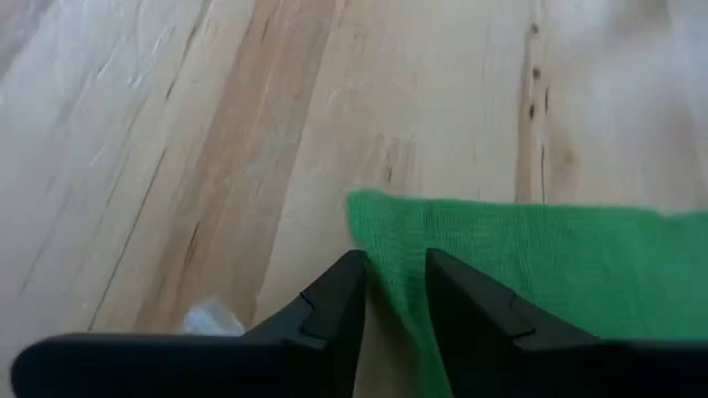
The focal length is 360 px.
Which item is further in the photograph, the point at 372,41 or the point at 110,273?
the point at 372,41

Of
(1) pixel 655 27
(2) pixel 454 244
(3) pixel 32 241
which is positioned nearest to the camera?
(3) pixel 32 241

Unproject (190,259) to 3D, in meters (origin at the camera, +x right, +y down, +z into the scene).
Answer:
(-0.040, 0.014, 0.086)

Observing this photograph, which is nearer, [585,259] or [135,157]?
[135,157]

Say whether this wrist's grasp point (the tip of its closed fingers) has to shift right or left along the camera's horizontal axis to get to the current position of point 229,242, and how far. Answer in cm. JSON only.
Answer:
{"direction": "left", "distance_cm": 4.2}

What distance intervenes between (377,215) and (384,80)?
0.044 metres

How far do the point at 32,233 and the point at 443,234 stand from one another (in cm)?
10.1

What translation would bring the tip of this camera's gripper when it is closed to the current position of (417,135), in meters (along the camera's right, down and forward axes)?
(0.009, -0.040, 0.002)

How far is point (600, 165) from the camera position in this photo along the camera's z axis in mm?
127

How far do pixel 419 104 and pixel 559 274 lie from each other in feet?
0.227

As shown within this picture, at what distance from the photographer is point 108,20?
95 millimetres

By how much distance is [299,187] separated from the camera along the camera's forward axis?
0.321 ft

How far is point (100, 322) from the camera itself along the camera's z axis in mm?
78

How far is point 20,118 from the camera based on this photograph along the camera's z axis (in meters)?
0.084

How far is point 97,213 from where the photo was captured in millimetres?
83

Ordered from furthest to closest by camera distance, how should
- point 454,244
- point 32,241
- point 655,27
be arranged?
1. point 655,27
2. point 454,244
3. point 32,241

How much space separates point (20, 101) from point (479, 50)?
0.445ft

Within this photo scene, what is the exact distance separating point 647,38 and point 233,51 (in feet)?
0.566

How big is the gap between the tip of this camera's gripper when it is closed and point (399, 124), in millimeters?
43

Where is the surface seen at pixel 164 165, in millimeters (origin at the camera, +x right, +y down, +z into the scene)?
(-49, -9, 90)

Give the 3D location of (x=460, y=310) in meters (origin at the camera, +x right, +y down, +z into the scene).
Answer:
(0.022, 0.023, 0.075)

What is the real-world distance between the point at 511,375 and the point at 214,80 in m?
0.099

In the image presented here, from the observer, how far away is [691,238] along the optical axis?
0.126 meters

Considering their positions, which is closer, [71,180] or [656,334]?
[71,180]

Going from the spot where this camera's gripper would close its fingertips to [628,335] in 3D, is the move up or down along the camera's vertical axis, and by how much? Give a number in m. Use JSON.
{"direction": "down", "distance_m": 0.022}

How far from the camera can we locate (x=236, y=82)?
0.101 m

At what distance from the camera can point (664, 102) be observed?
14.5 centimetres
